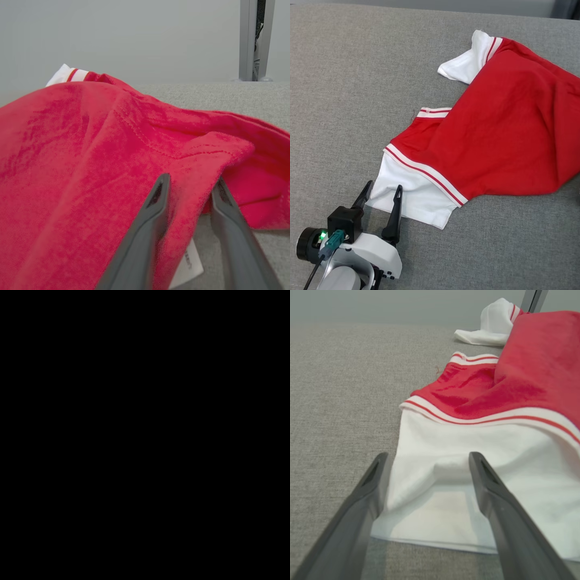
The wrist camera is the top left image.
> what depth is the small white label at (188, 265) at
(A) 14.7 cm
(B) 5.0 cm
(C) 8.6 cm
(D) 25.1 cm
C
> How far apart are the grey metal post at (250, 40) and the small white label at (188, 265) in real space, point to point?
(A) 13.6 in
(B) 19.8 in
B
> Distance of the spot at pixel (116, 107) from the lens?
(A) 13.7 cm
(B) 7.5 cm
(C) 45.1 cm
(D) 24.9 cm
A
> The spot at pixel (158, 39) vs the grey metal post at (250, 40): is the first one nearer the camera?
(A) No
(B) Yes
A
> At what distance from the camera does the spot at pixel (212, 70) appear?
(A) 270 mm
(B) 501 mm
B
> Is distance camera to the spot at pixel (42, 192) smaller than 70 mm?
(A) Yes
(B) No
B
